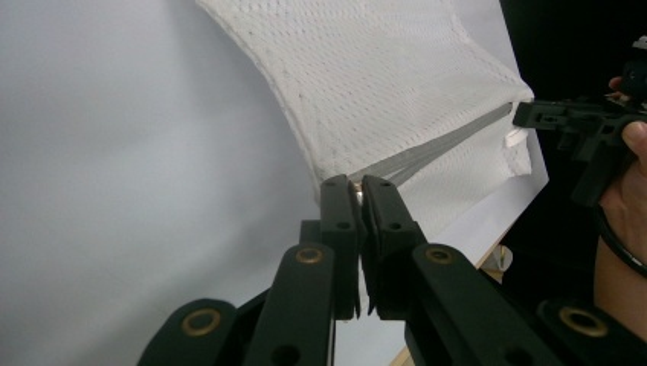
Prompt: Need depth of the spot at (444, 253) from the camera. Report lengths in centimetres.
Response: 7.2

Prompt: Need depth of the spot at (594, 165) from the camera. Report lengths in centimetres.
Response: 30.2

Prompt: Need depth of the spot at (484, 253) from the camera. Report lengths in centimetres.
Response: 34.8

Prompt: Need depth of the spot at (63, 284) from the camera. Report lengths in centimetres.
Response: 13.4

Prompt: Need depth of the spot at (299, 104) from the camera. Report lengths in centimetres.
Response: 18.4

